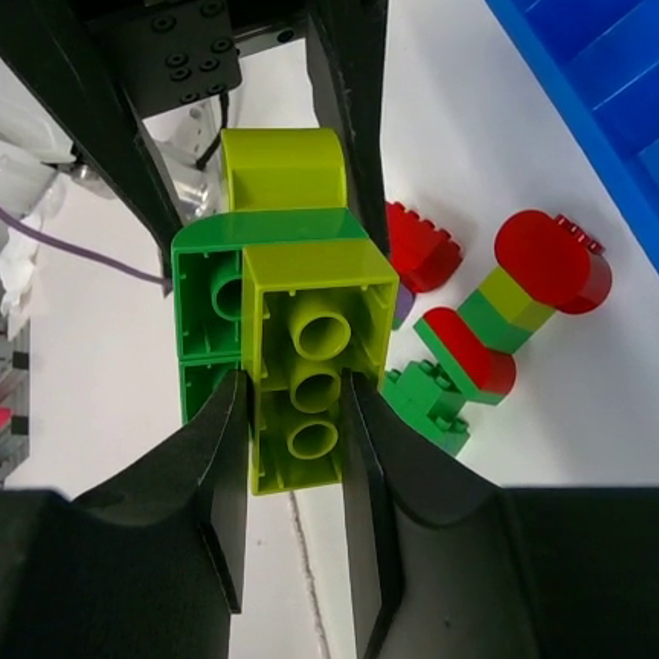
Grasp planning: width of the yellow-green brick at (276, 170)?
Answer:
roughly 2.1 cm
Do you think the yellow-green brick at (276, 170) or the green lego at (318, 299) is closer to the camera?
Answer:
the green lego
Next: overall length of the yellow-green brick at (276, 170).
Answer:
roughly 3.1 cm
